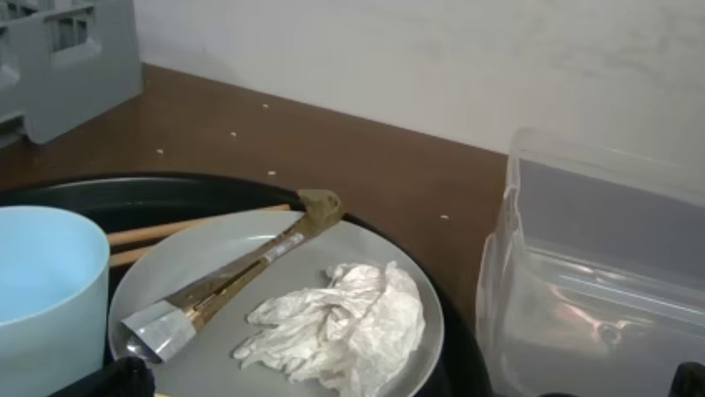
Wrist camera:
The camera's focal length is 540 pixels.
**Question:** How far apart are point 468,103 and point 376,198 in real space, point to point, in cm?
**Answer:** 19.0 cm

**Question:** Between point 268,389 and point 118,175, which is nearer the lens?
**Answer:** point 268,389

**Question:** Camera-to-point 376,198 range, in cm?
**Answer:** 49.1 cm

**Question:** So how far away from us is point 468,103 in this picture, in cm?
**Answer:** 60.3 cm

